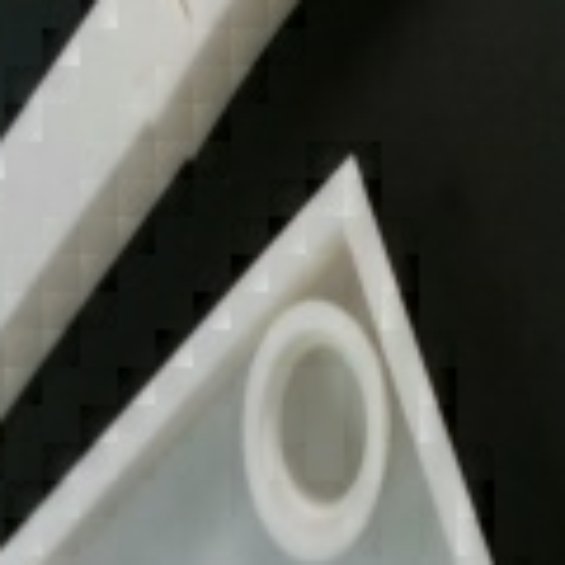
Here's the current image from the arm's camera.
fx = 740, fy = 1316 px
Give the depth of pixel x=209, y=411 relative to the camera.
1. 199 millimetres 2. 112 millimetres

1

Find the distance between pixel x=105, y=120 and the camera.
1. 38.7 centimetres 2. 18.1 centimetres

2

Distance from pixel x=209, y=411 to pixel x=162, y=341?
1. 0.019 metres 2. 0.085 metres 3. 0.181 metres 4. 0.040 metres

1

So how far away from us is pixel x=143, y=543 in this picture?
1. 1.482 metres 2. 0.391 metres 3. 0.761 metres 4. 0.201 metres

4

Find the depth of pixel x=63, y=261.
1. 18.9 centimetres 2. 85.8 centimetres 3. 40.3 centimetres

1

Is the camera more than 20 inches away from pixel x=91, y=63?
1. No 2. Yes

1

